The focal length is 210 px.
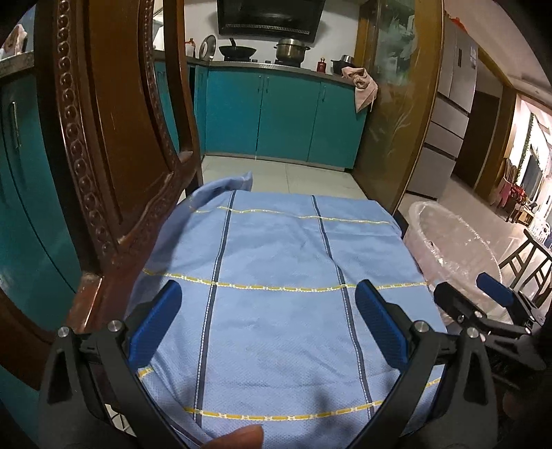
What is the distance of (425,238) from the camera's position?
0.28 metres

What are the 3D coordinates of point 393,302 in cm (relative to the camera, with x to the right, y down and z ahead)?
(17.2, 10.7, 23.9)

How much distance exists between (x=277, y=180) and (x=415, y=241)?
120.7cm

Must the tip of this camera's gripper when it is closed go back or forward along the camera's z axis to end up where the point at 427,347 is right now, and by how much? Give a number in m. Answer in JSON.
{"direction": "back", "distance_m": 0.081}

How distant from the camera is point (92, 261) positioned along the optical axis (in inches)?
4.75

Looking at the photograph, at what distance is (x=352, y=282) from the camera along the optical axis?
26.6cm

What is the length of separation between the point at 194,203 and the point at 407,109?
4.200 ft

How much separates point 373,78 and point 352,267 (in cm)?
175.9

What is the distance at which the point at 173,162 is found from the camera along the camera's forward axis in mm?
266

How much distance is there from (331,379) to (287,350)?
57 millimetres

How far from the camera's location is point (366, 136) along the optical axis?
4.863ft

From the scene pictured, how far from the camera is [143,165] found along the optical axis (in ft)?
0.65

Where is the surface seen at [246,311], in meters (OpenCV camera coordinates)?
(-0.024, 0.100, 0.226)

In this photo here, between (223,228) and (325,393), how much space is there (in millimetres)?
272

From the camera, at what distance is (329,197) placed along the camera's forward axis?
1.468 ft

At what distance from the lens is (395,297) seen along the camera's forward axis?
24.5 cm

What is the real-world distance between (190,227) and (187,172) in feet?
0.29

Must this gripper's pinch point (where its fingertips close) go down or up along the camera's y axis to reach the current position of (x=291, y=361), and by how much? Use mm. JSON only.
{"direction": "down", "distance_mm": 105}

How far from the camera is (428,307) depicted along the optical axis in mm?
227

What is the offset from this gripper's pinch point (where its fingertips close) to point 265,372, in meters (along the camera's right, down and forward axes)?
(-0.002, 0.111, 0.040)

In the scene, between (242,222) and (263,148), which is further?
(263,148)

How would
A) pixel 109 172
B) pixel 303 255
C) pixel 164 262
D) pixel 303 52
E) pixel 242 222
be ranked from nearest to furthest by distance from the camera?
pixel 109 172 → pixel 164 262 → pixel 303 255 → pixel 242 222 → pixel 303 52

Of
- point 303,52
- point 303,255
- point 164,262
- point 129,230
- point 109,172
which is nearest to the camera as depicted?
point 109,172

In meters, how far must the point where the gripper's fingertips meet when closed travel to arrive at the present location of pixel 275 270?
0.15

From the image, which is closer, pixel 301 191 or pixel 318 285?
pixel 318 285

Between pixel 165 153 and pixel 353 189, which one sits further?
pixel 353 189

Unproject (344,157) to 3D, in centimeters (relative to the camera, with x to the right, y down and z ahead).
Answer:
(64.8, -55.9, 165.4)
